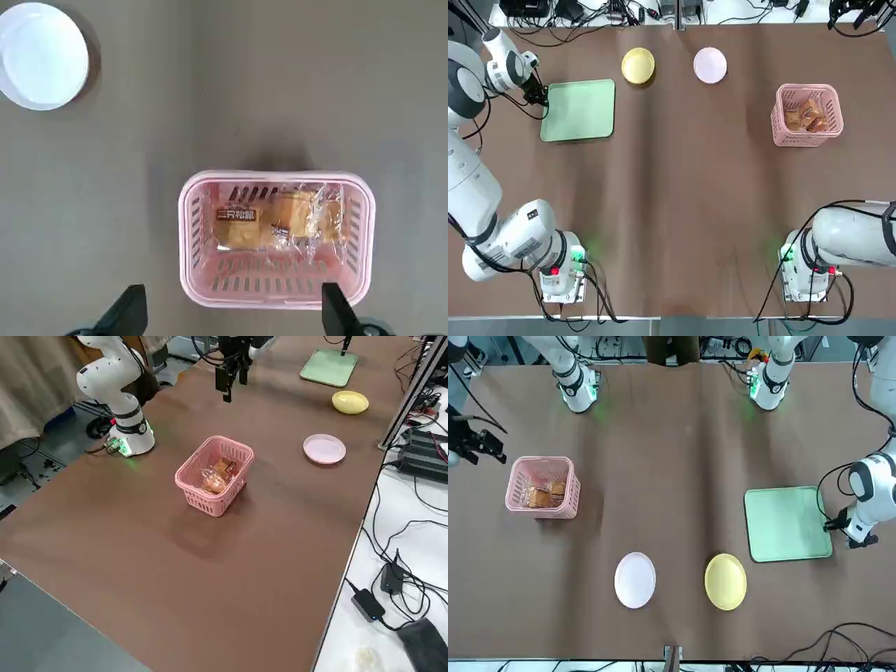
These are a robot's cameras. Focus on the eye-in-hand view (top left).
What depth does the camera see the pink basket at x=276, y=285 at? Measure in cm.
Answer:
49.8 centimeters.
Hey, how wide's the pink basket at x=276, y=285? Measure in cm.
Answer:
28.0 centimeters.
